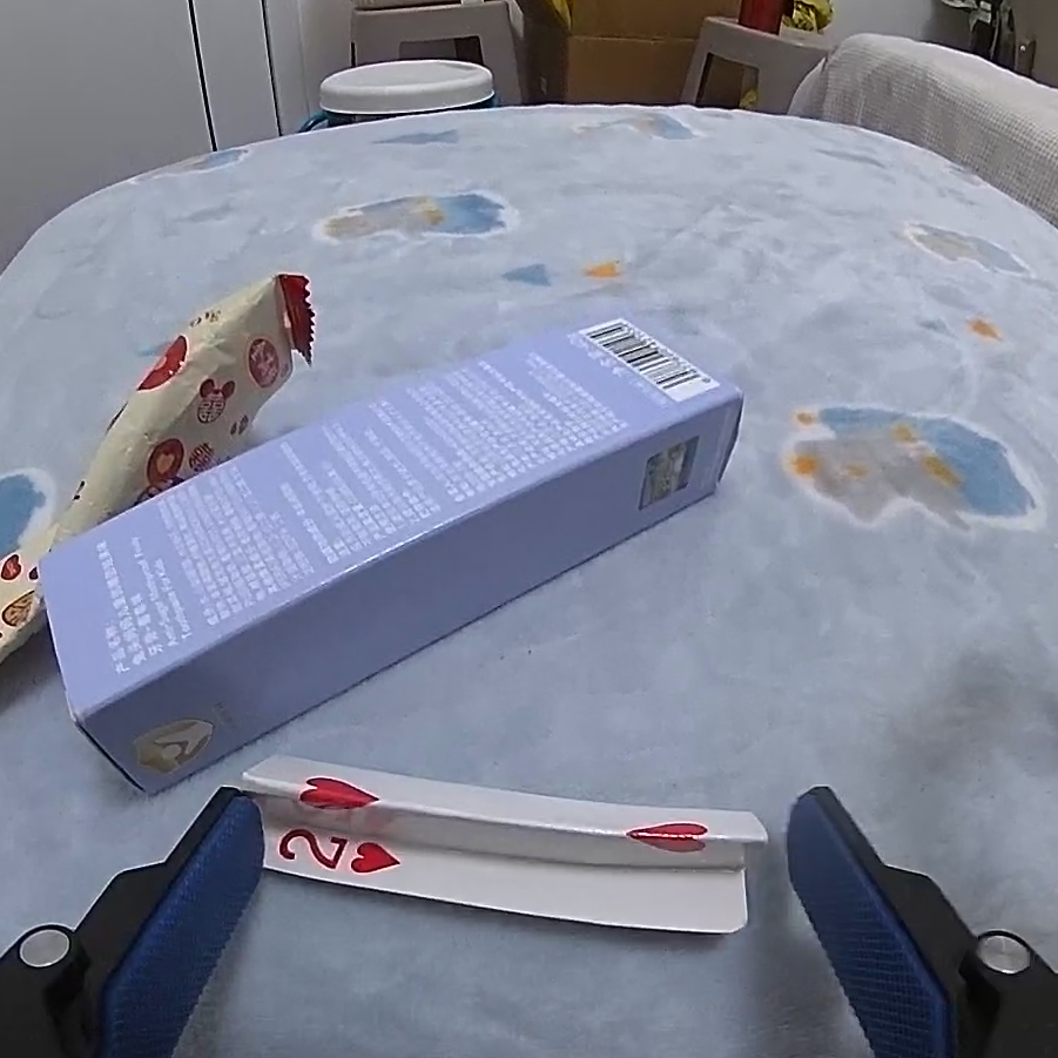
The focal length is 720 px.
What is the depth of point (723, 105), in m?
1.031
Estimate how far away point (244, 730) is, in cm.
12.9
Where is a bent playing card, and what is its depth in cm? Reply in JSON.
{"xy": [519, 855], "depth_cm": 11.7}
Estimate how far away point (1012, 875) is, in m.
0.114
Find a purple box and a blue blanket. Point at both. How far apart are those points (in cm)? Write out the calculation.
Purple box: pixel (390, 538), depth ≈ 12.3 cm
Blue blanket: pixel (930, 667), depth ≈ 14.4 cm
Gap across the image ≈ 11.7 cm
Depth gap = 14.4 - 12.3 = 2.1 cm
Straight-line distance = √(gap across the image² + depth gap²) = √(11.7² + 2.1²) = 11.9 cm
